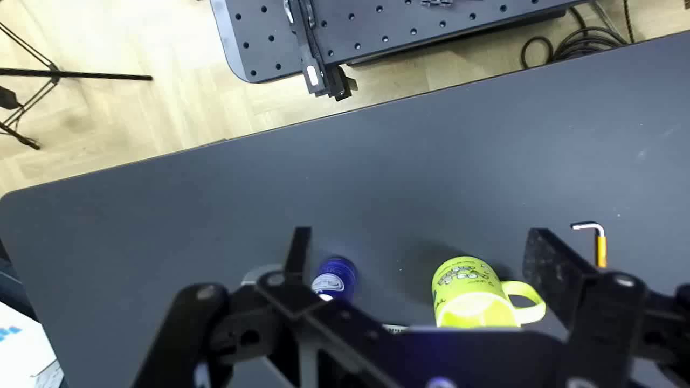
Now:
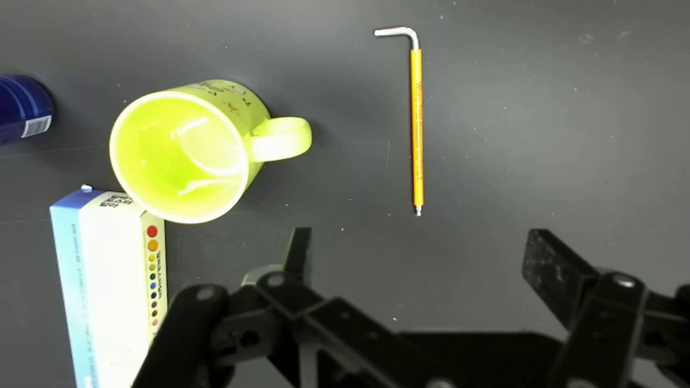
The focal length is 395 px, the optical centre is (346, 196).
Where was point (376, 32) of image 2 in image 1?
[574, 226]
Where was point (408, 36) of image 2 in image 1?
[596, 229]
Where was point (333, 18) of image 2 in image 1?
[543, 219]
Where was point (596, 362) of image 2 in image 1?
on the gripper
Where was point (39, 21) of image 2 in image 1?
[355, 227]
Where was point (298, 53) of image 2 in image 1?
[519, 240]
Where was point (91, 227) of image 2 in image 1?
hidden
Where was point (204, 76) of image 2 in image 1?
[454, 255]
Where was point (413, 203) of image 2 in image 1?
hidden
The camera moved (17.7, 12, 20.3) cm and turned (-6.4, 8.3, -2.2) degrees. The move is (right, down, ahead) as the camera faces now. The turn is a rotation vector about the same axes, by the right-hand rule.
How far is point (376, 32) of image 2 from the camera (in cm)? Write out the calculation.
Same point in image 1: (574, 226)
Lens distortion: small
With the camera's turn undone = (574, 226) rotated by (6.4, -8.3, 2.2) degrees = (502, 188)
Parallax in y = 188 - 32 = 156 px
Pixels from centre = 188 - 196 = -8 px
Depth = (focal length * move down - pixels from centre * move ahead) / parallax = (395 * 12 - (-8) * 20.3) / 156 = (4740 - (-162.4)) / 156 = 4902.4 / 156 = 31.4 cm
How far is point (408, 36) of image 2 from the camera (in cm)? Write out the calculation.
Same point in image 1: (596, 229)
Lens distortion: small
With the camera's turn undone = (596, 229) rotated by (6.4, -8.3, 2.2) degrees = (521, 192)
Parallax in y = 192 - 36 = 156 px
Pixels from centre = 192 - 196 = -4 px
Depth = (focal length * move down - pixels from centre * move ahead) / parallax = (395 * 12 - (-4) * 20.3) / 156 = (4740 - (-81.2)) / 156 = 4821.2 / 156 = 30.9 cm
